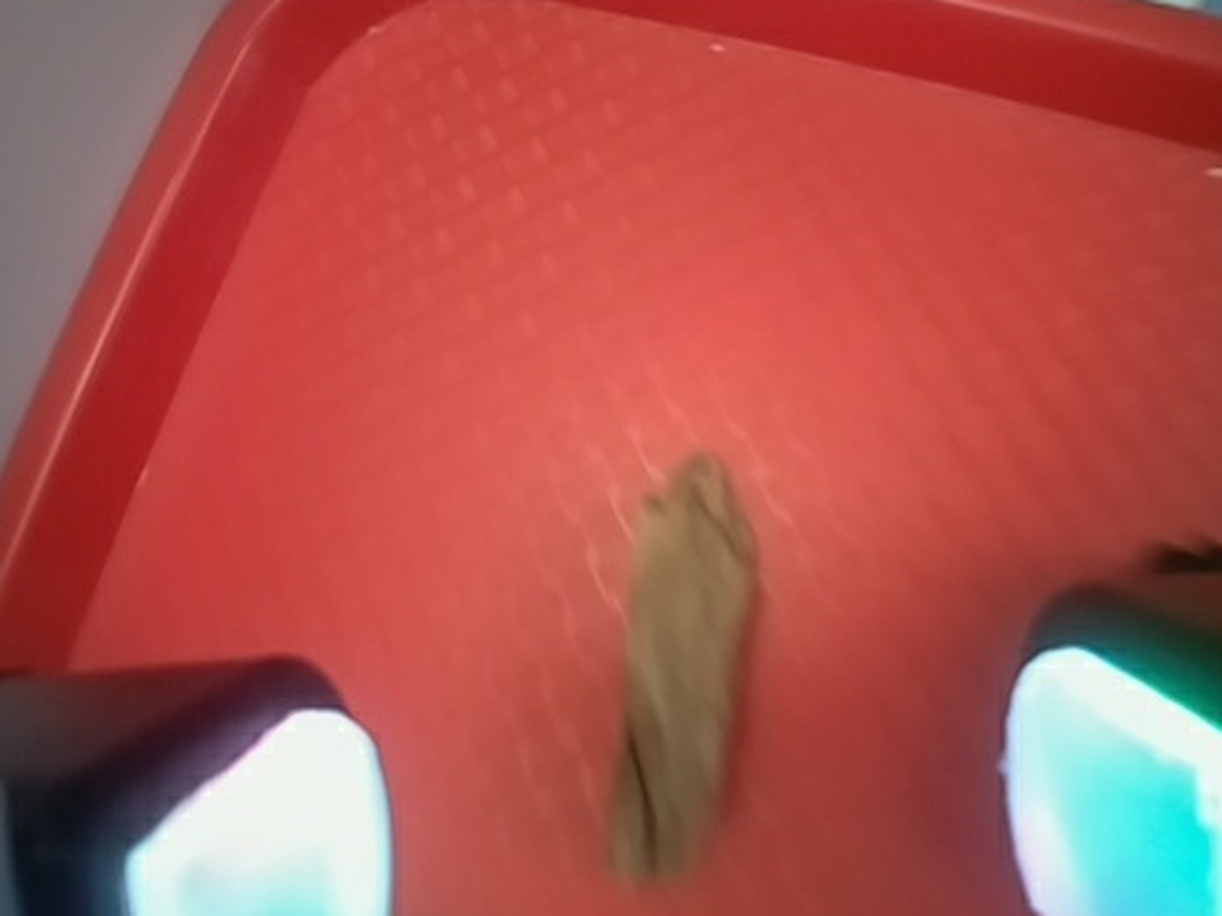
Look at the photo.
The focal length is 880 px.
What size is the chip along its longest edge? Answer in centimeters. Format: JSON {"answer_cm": 6.9}
Camera-to-chip range? Answer in centimeters. Format: JSON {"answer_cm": 13.6}
